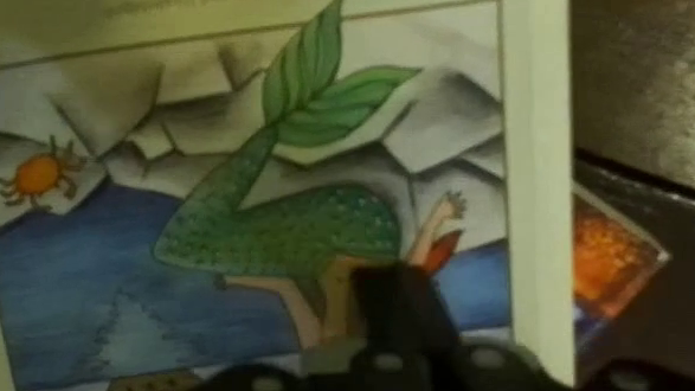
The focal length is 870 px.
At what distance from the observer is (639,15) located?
0.21 m

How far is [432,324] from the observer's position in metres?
0.15

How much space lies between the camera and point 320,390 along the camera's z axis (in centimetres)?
12.9

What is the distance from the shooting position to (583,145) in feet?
0.72

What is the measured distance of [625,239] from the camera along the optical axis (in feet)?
0.74

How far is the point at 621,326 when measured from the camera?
0.23 m

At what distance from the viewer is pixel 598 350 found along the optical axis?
23.4 centimetres

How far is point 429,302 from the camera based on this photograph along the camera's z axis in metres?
0.15

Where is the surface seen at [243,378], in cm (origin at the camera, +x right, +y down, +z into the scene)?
(-1.5, 2.5, 11.9)

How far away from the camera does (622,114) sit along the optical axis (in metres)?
0.22
